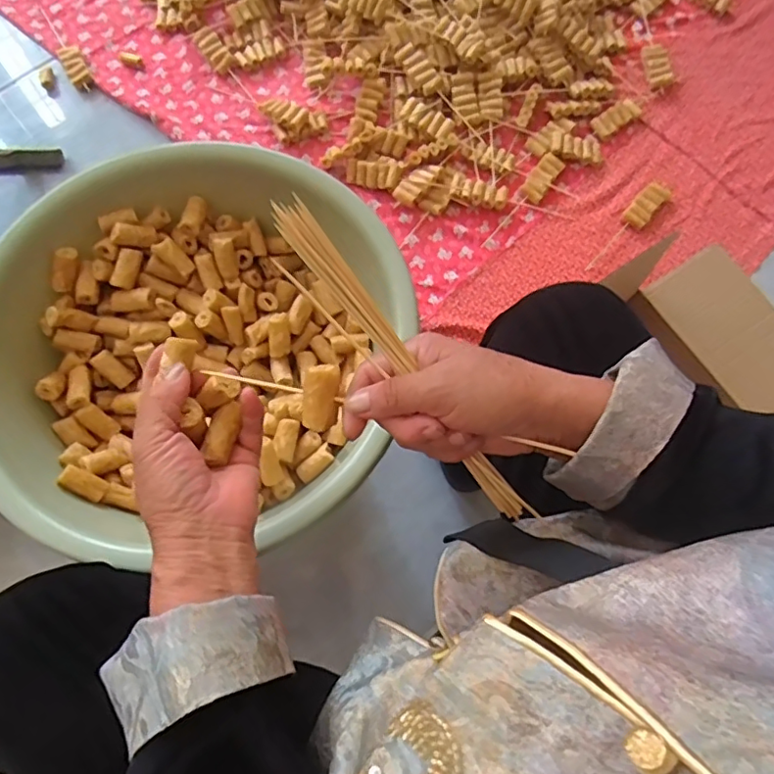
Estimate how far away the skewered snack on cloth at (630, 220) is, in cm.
96.7
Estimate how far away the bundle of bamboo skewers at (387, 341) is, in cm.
33.2
